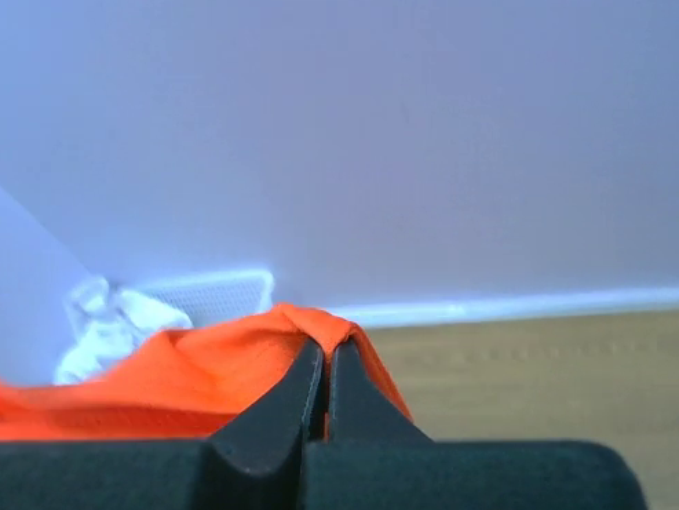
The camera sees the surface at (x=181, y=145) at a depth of 709 millimeters.
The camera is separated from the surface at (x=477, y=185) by 647 millimeters.
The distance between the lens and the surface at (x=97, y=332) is 931 millimeters.
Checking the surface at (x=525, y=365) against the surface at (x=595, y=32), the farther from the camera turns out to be the surface at (x=525, y=365).
